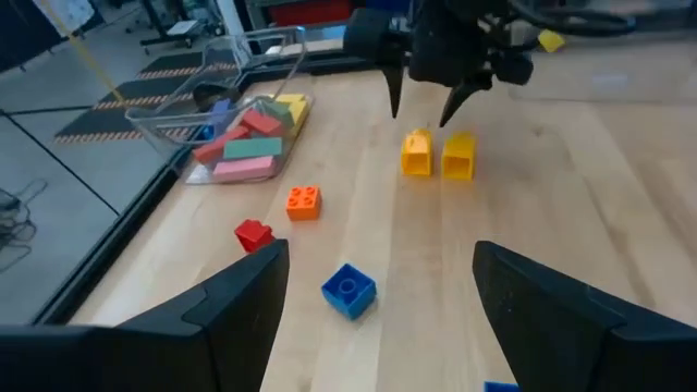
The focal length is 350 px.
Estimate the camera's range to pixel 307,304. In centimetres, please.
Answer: Somewhere near 30.2 centimetres.
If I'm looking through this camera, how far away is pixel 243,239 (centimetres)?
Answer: Approximately 33.5 centimetres.
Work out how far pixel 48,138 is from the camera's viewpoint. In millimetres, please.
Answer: Depth: 2740 millimetres.
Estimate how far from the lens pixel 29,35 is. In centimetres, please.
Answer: About 410.4 centimetres from the camera.
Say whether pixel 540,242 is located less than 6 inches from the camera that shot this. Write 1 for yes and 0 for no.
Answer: 0
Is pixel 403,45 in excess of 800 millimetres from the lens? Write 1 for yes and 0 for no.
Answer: 0
